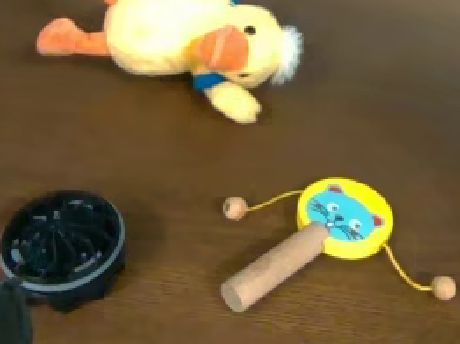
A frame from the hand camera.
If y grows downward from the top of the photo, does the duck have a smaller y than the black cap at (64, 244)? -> Yes.
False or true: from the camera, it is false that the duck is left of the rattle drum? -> False.
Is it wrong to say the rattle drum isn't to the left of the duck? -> No.
